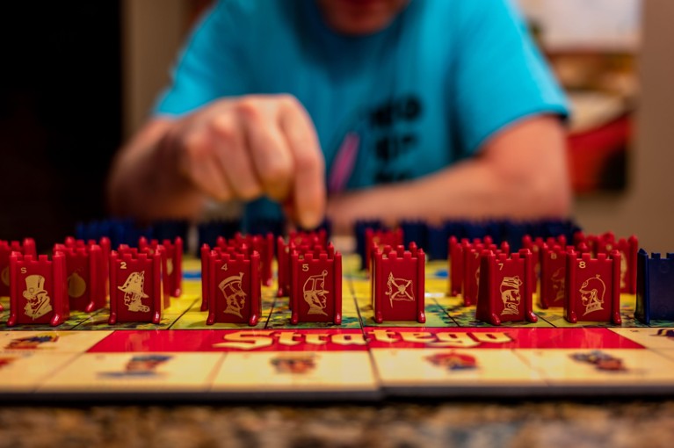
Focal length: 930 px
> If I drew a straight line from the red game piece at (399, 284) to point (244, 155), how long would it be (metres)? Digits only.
0.128
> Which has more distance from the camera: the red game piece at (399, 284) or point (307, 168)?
point (307, 168)
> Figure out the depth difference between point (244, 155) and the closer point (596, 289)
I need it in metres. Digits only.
0.094
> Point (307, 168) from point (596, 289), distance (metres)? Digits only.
0.161
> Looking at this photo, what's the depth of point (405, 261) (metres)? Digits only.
0.370
